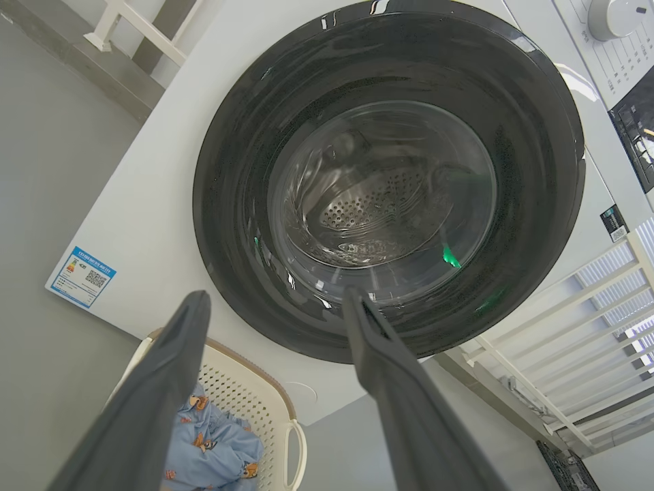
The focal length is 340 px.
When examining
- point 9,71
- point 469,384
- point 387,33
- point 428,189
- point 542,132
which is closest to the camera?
point 387,33

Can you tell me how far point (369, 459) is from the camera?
85.0 centimetres

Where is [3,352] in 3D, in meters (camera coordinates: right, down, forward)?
(-0.426, 0.143, 0.386)

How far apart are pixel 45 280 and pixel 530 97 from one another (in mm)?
709

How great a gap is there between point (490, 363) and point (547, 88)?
1.819 meters

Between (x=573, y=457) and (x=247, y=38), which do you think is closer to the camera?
(x=247, y=38)

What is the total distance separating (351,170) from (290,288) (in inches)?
7.28

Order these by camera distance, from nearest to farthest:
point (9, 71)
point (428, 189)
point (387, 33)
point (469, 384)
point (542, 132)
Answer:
point (387, 33), point (542, 132), point (428, 189), point (9, 71), point (469, 384)

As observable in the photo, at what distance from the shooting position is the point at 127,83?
91.5cm

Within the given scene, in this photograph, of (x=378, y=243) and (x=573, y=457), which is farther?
(x=573, y=457)

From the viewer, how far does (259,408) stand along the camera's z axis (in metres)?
0.568

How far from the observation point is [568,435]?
2151 mm

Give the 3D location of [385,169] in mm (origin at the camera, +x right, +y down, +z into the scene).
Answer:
(77, -100, 458)

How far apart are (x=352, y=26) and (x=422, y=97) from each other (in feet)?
0.371

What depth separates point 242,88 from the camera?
0.326 metres

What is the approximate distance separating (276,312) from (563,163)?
397mm

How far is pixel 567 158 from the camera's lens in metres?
0.401

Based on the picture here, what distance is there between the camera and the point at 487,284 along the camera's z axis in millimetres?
494

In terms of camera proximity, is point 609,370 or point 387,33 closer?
point 387,33

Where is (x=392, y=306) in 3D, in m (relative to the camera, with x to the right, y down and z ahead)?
(0.099, 0.094, 0.531)

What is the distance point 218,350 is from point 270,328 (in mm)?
106

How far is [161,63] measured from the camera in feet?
3.235

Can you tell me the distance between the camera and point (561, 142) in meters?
0.393
